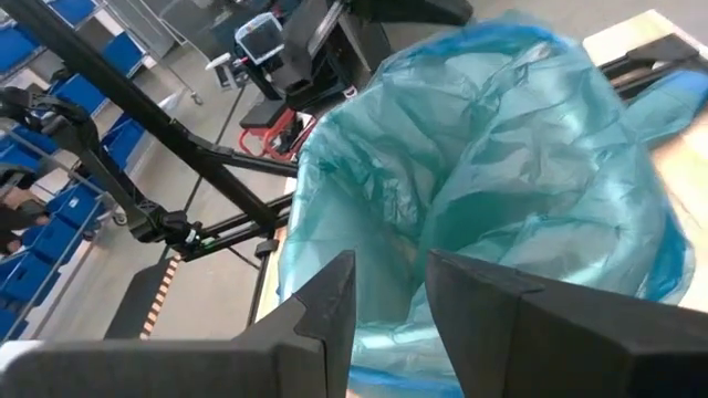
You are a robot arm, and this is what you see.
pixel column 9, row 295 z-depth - 2.59 m
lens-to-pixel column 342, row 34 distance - 2.44 m
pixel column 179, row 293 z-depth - 2.26 m
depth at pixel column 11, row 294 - 2.60 m
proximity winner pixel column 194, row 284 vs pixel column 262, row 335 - pixel column 262, row 335
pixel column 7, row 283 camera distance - 2.60 m
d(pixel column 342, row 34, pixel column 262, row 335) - 2.65 m
